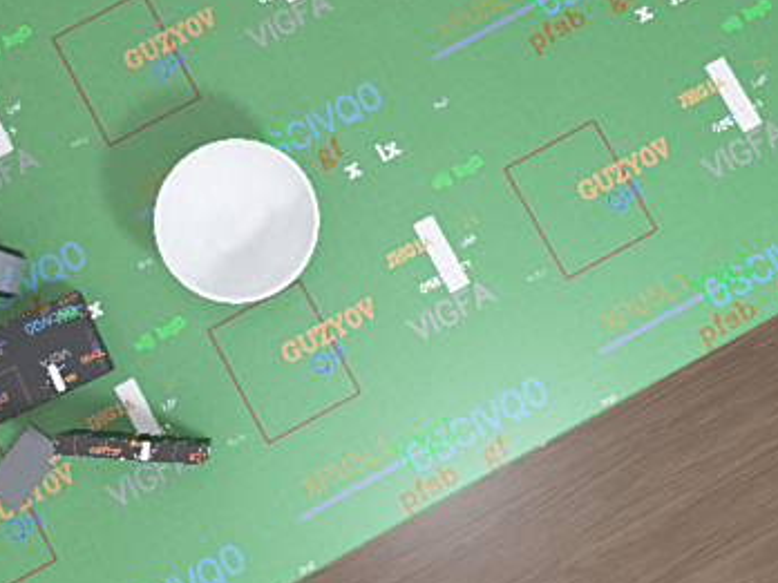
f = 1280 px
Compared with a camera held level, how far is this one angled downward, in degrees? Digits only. 86
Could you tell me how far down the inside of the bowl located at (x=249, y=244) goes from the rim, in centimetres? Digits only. 5
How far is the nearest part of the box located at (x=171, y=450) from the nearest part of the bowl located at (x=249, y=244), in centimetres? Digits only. 10
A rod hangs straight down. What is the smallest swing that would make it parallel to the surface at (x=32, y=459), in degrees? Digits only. 90
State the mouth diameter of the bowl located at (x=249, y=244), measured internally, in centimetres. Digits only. 11
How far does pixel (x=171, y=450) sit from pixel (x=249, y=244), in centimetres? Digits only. 17
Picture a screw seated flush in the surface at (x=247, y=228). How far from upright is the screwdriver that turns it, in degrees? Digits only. 0
